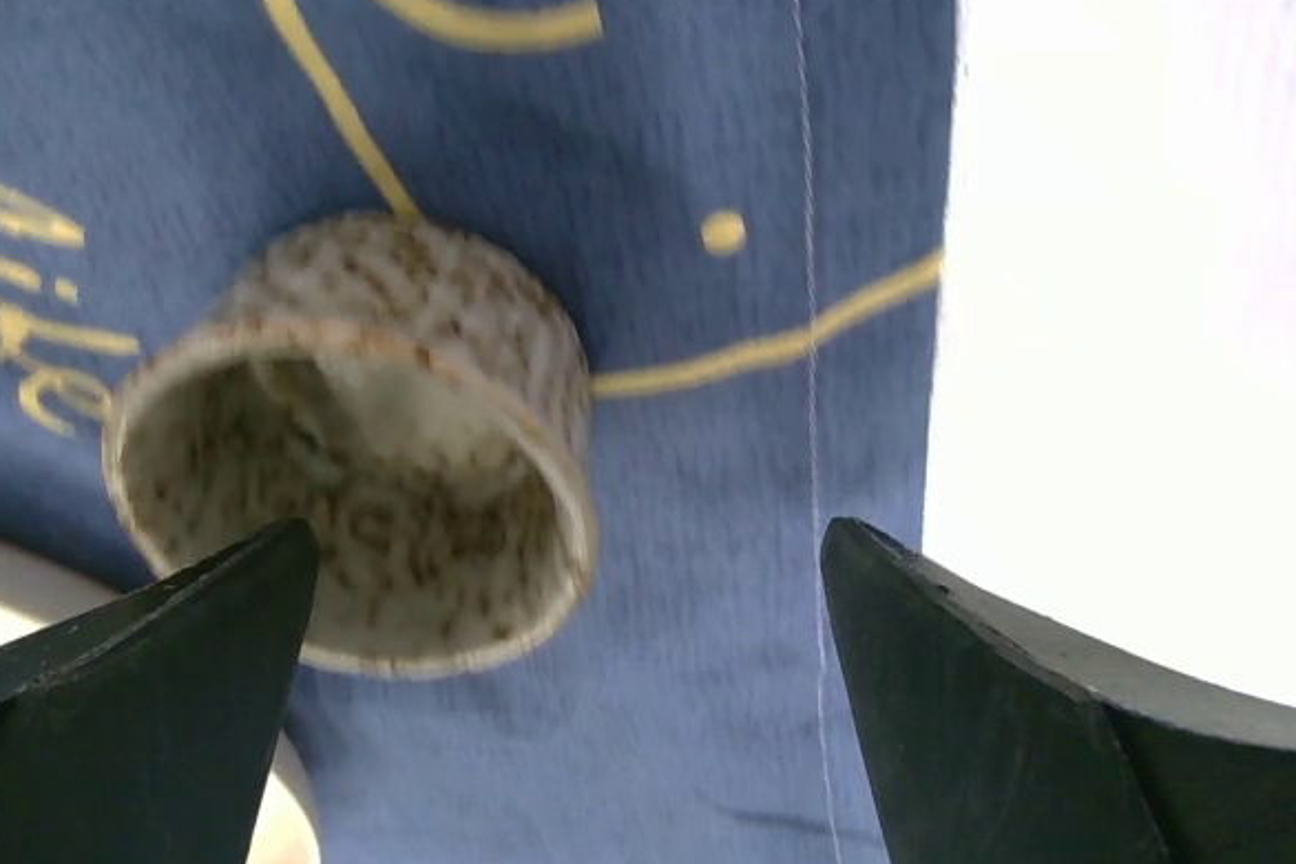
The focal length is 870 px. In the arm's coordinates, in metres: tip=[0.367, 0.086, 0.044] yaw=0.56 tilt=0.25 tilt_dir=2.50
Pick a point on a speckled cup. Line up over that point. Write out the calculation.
Speckled cup: pixel (383, 385)
Going straight down, the gripper lands at: (566, 533)
Offset right in the image ≈ -0.035 m
Offset up in the image ≈ 0.018 m
Image right, in the arm's axes = (cos(yaw), sin(yaw)) = (cos(0.56), sin(0.56)) = (0.847, 0.531)
Image up, in the arm's axes = (-sin(yaw), cos(yaw)) = (-0.531, 0.847)
Move = offset right * image right + offset up * image up = -0.035 * (0.847, 0.531) + 0.018 * (-0.531, 0.847) = (-0.039, -0.003) m
New position = tip + move = (0.367, 0.086) + (-0.039, -0.003) = (0.328, 0.083) m
Length of the move = sqrt((-0.039)^2 + (-0.003)^2) = 0.039 m
Lined up before the move (within 0.02 m)? 0.039 >= 0.02, so no
